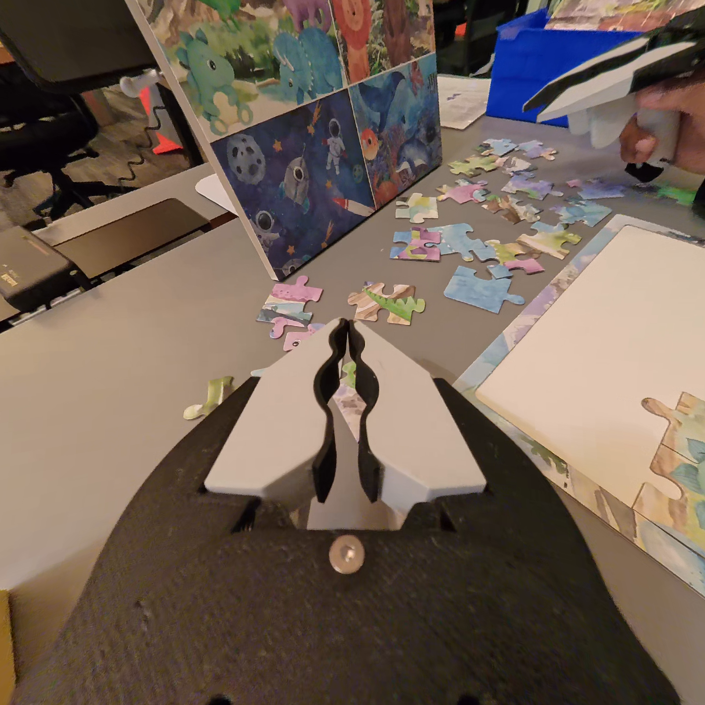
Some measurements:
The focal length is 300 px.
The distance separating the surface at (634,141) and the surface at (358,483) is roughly 407 mm.
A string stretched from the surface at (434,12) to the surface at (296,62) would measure 2416 mm.
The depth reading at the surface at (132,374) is 221 mm.
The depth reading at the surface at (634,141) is 287 mm.
